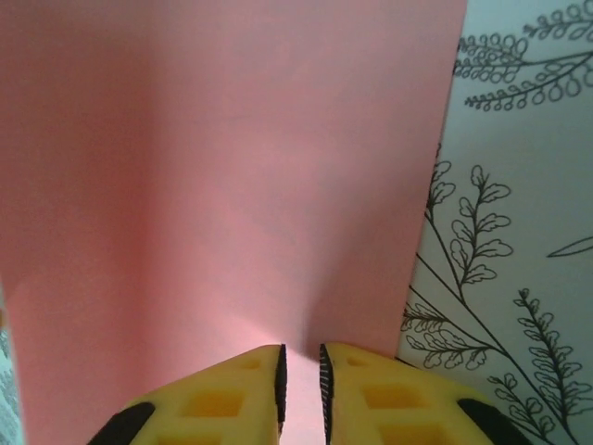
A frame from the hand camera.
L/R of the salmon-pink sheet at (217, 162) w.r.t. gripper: left
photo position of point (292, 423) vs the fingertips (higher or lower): lower
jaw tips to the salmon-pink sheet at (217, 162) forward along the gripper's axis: 1.0 in
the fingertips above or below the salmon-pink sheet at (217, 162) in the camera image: below
